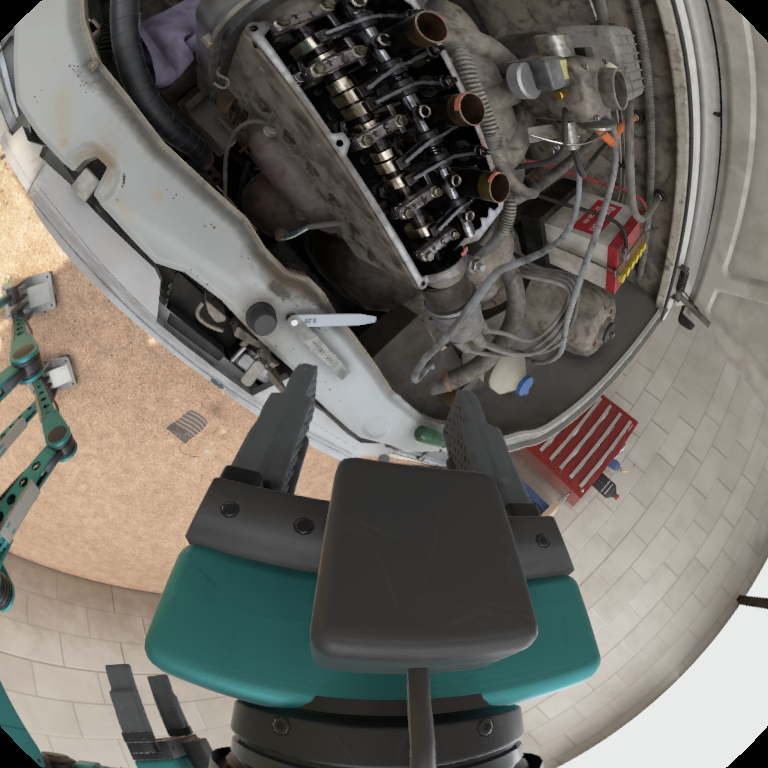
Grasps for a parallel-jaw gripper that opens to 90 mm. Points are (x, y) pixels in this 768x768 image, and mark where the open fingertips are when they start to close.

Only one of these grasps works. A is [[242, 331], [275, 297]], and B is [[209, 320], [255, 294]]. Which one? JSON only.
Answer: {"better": "A", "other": "misses"}

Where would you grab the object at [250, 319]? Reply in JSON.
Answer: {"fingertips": [[238, 328], [283, 304]]}

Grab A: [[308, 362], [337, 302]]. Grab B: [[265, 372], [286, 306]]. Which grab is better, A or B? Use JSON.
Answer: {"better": "A", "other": "slips"}

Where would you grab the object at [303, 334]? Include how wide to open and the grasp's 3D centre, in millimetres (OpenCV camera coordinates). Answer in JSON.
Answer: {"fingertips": [[311, 372], [342, 297]], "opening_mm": 89, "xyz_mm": [-60, -49, 313]}

